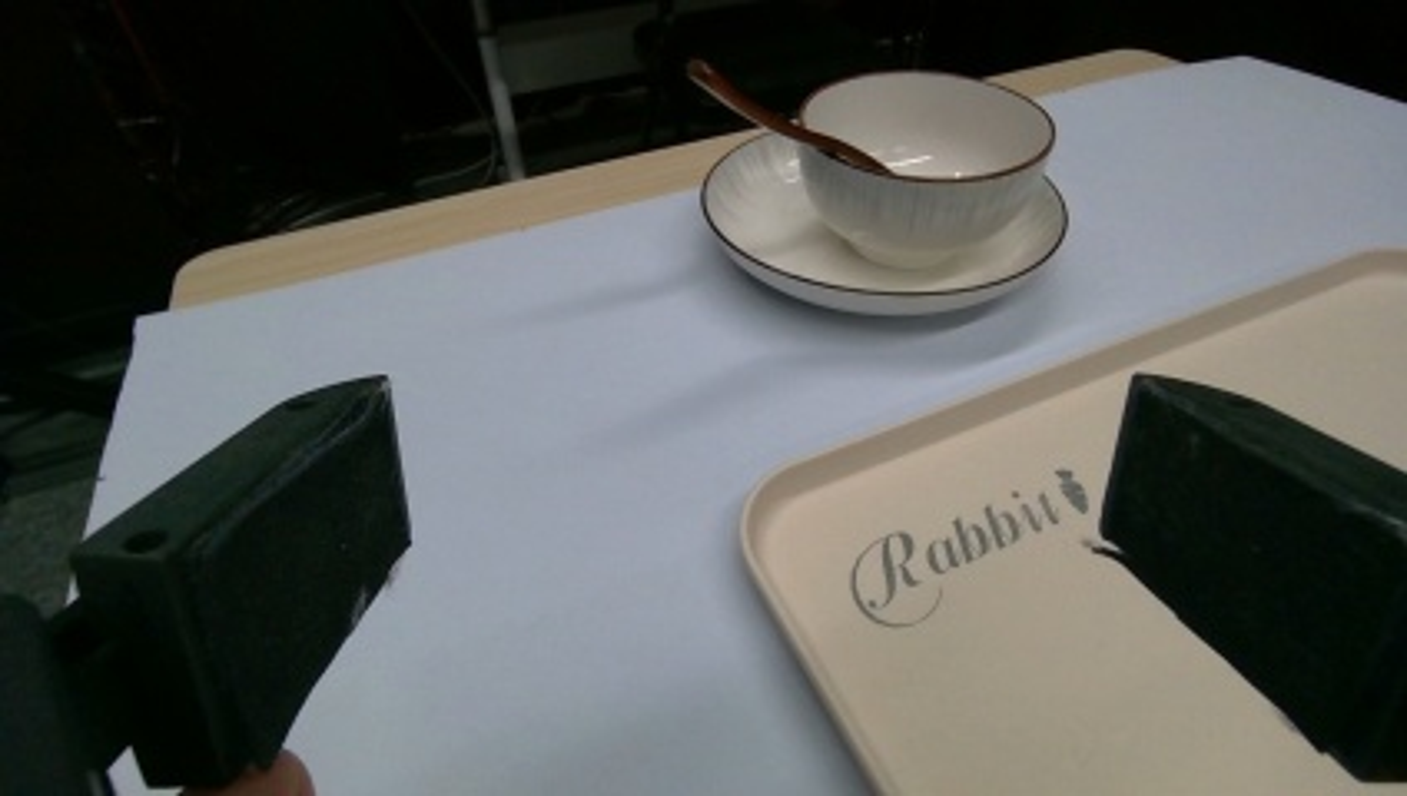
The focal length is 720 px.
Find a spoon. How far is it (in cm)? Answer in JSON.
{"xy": [824, 140], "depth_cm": 30.2}
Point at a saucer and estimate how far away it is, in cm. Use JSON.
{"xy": [778, 240], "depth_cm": 38.2}
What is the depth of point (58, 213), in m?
1.20
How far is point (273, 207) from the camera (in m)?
1.70
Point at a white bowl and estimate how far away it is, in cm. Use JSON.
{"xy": [950, 127], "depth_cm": 36.9}
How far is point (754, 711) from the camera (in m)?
0.21
